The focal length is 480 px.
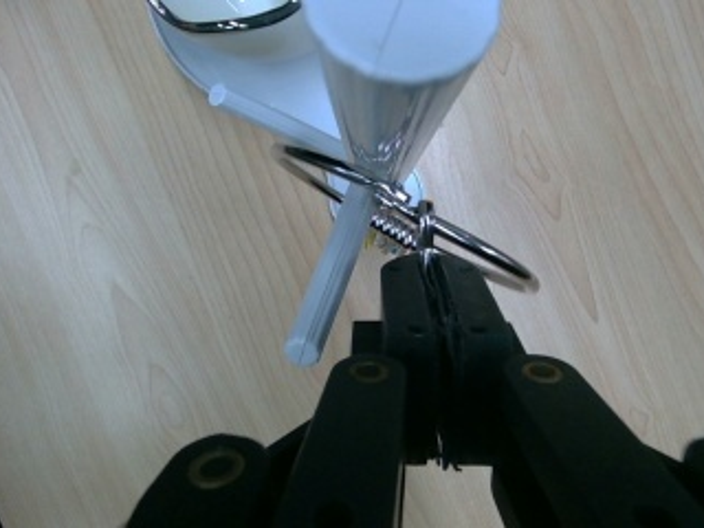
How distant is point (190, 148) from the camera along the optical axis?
0.31 meters

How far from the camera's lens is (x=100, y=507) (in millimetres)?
327

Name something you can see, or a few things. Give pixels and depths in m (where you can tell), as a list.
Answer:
- white peg (331, 278): 0.099 m
- ring (491, 258)
- post (397, 75)

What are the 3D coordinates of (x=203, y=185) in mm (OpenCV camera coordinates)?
(-95, -50, 314)

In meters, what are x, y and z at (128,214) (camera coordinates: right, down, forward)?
(-0.143, -0.032, 0.317)

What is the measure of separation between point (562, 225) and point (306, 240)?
167 mm

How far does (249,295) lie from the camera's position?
12.43 inches

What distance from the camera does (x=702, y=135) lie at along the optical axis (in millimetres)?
297

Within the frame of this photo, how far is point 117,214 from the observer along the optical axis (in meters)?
0.32

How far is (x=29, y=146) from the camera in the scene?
31.7 cm

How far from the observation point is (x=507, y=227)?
0.31 meters

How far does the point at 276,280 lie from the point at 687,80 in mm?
299

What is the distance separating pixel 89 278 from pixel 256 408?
0.449ft

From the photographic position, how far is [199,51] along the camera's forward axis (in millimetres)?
296

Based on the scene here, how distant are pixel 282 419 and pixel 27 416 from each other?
166mm
